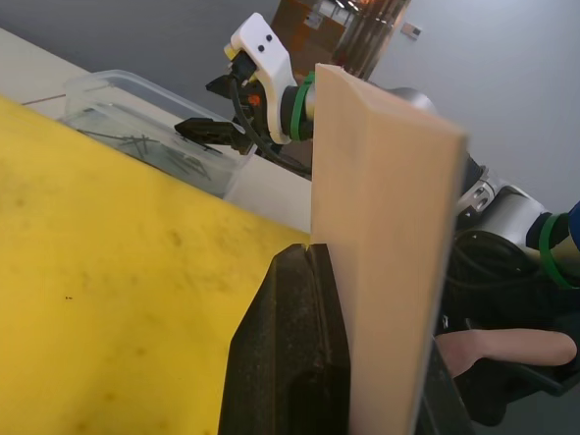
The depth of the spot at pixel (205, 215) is 32.8 centimetres.
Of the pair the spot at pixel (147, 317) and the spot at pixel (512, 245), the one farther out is the spot at pixel (512, 245).
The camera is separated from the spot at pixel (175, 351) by 21.1 centimetres.
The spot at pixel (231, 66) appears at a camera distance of 36.3 centimetres.
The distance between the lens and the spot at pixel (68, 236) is 23.9 centimetres.
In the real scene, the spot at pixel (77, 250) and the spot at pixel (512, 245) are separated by 32.7 centimetres, point to point.
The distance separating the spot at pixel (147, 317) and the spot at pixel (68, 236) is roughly 7.6 centimetres.
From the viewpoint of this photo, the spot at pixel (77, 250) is 23.4 centimetres away.
